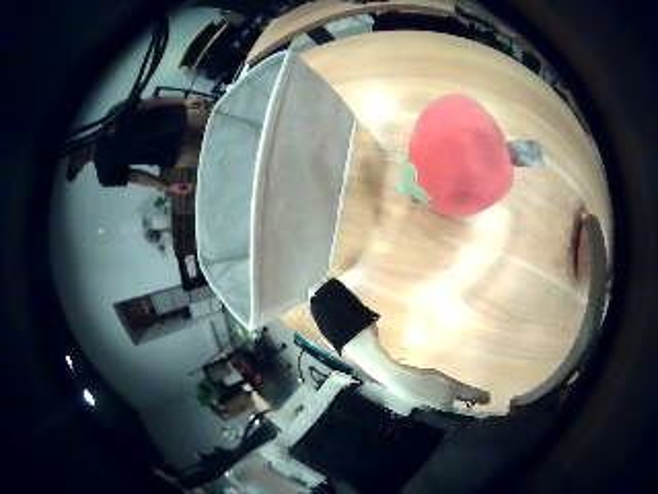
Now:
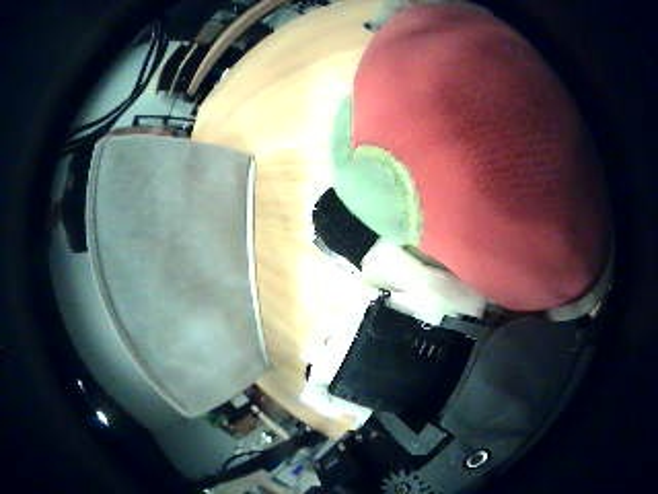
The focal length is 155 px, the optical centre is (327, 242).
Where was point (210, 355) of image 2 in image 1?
[308, 239]
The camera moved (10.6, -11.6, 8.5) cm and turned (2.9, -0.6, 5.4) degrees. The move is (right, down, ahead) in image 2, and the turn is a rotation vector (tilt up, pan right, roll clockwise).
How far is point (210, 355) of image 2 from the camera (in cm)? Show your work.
Match in image 1: (308, 239)
Lens distortion: too large to triangulate
Estimated depth ≈ 11.9 cm
